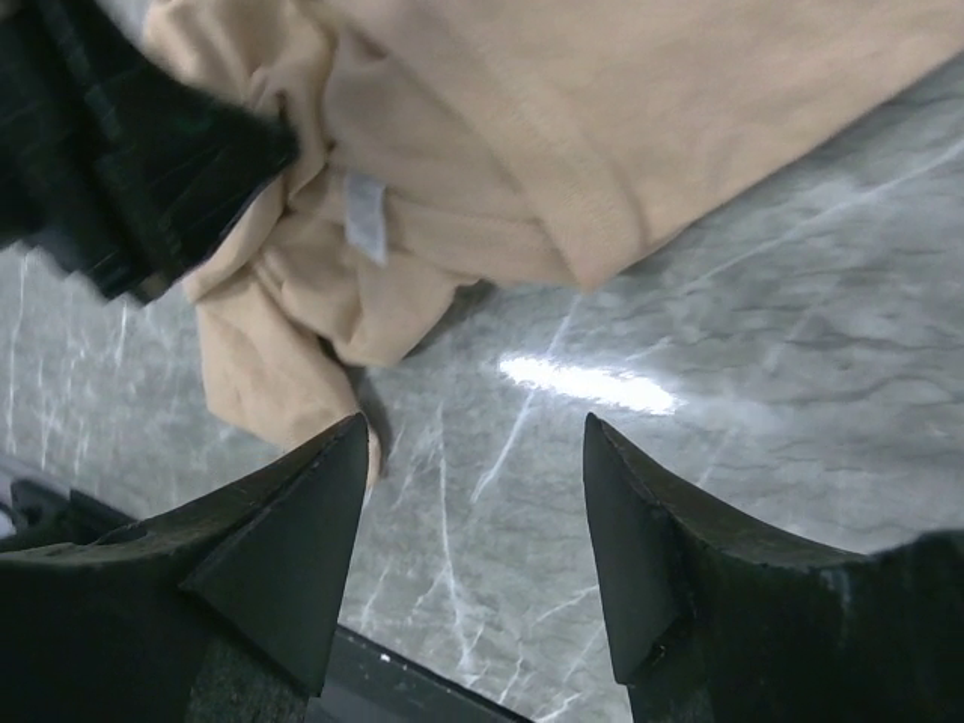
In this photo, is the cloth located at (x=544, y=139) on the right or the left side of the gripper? Right
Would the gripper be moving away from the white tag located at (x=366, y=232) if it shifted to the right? Yes
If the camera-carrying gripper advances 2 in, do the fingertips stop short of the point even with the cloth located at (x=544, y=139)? Yes
